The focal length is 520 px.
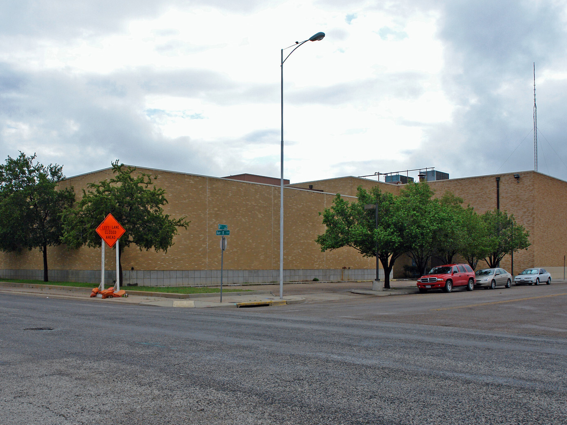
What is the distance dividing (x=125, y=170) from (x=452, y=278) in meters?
21.7

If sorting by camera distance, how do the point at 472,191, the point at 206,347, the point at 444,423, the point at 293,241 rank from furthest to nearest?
the point at 472,191, the point at 293,241, the point at 206,347, the point at 444,423

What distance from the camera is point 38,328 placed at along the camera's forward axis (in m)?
11.3

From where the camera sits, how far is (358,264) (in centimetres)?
4867

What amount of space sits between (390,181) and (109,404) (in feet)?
219

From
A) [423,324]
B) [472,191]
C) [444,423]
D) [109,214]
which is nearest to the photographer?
[444,423]

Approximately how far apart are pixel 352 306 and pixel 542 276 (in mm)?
31980

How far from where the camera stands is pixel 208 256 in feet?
116

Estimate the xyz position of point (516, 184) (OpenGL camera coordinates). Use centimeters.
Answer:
(2477, 298, -5921)

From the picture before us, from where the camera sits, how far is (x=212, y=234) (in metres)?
35.6

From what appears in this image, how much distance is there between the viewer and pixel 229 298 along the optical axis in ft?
82.5

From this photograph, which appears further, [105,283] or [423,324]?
[105,283]

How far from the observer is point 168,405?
209 inches

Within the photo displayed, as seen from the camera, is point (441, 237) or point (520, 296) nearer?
point (520, 296)

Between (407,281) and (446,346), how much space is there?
1581 inches

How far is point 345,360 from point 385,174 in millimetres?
58441

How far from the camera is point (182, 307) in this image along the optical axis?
20.4 metres

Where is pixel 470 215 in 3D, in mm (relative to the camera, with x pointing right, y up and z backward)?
(14676, -283, -43298)

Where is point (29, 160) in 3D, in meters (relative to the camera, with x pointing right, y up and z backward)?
(-18.04, 3.74, -35.77)

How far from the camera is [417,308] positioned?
20.4 m

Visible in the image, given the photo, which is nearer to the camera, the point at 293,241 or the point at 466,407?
the point at 466,407

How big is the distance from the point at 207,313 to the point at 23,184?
24017mm

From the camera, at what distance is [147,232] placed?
2782 cm
